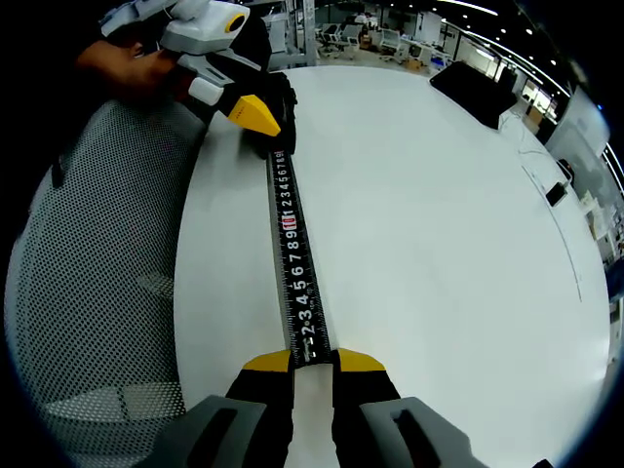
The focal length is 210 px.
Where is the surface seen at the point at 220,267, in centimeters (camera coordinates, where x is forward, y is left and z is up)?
(15.7, 7.6, -1.7)

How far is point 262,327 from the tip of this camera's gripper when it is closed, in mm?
42

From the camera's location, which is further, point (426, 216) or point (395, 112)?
point (395, 112)

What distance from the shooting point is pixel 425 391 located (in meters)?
0.110

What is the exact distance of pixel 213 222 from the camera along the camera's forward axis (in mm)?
176

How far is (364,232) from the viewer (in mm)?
167

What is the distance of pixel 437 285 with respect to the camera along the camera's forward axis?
0.476ft

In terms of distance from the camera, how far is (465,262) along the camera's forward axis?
5.99 inches

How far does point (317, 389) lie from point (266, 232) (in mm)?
128

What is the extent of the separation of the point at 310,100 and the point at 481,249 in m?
0.320

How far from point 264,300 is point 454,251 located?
169mm

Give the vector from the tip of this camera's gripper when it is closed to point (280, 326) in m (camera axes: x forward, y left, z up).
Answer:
(0.011, 0.028, 0.006)

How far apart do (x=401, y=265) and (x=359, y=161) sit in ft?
0.395

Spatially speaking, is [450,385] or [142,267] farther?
[142,267]

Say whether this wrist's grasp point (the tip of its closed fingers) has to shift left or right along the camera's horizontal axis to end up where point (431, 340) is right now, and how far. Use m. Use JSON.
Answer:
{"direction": "right", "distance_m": 0.085}

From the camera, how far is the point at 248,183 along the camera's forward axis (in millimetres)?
195

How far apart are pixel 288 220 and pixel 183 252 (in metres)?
0.104

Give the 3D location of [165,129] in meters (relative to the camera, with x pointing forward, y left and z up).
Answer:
(0.199, 0.210, 0.167)

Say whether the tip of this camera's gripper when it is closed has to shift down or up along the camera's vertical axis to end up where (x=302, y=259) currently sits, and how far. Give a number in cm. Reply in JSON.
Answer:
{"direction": "up", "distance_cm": 5.3}

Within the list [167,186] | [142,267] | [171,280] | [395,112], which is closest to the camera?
[142,267]

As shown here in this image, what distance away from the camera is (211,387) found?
0.375 ft

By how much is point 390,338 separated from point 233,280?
126 mm

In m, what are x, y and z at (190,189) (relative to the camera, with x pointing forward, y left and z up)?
(0.199, 0.140, 0.065)

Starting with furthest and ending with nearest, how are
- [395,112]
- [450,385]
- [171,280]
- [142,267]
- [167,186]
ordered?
1. [395,112]
2. [167,186]
3. [171,280]
4. [142,267]
5. [450,385]

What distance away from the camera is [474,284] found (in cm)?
14.3

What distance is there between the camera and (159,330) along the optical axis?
0.140 meters

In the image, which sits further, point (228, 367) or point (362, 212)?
point (362, 212)
